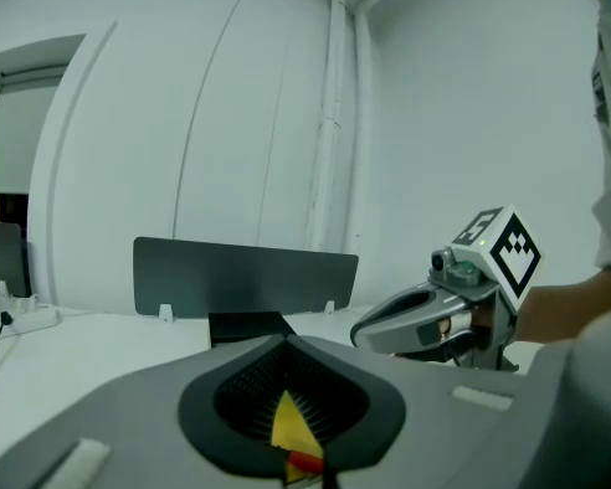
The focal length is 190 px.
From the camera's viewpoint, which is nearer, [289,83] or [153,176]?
[153,176]

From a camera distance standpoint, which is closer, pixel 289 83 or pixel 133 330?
pixel 133 330

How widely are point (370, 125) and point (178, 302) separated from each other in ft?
3.662

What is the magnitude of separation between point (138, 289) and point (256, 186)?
0.525 meters

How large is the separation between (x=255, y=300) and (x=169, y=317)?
276 millimetres

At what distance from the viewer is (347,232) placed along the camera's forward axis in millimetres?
865

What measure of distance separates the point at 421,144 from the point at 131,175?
4.001 ft

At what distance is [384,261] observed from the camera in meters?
0.924

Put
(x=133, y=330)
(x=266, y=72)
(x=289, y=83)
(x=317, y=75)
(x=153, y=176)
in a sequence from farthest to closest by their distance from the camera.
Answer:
(x=317, y=75) → (x=289, y=83) → (x=266, y=72) → (x=153, y=176) → (x=133, y=330)

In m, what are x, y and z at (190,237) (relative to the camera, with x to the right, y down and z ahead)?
(-0.391, -0.023, 0.569)

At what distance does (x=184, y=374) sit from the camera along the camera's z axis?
50 mm

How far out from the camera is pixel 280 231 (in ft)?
2.440

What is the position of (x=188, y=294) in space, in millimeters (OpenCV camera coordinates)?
(-345, 152, 482)

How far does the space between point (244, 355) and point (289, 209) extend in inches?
27.82

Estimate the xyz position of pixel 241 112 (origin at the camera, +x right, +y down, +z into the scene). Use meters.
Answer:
(-0.231, -0.503, 0.592)

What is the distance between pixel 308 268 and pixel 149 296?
1.734ft

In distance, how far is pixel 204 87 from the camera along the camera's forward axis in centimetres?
50.2

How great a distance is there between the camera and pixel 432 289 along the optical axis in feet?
0.586

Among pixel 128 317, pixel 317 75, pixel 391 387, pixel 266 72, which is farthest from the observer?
pixel 317 75

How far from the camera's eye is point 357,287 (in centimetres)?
92.8

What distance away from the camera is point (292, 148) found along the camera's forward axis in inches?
28.44

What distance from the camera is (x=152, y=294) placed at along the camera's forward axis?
42.5 cm

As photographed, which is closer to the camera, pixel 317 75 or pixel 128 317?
pixel 128 317
